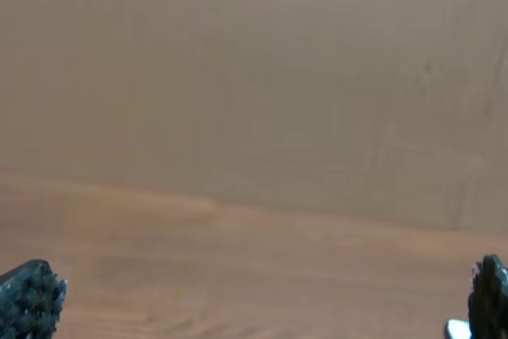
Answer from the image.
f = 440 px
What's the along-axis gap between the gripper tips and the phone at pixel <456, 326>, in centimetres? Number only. 23.3
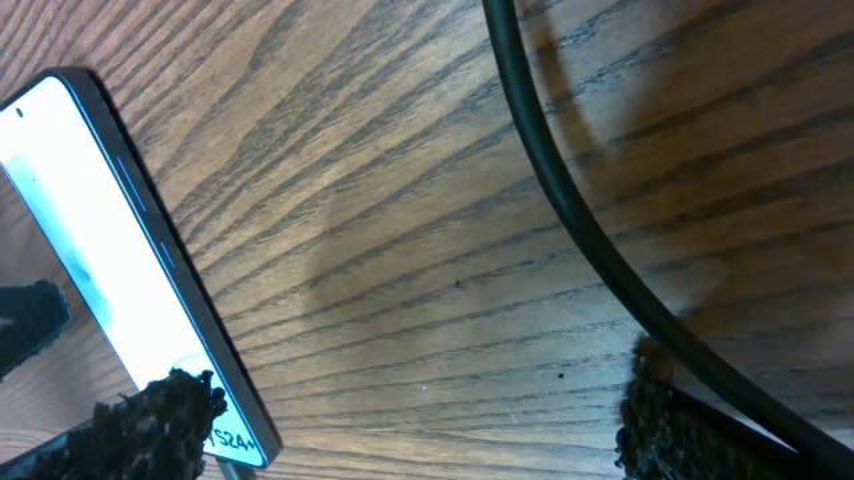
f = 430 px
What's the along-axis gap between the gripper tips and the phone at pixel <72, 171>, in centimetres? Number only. 6.7
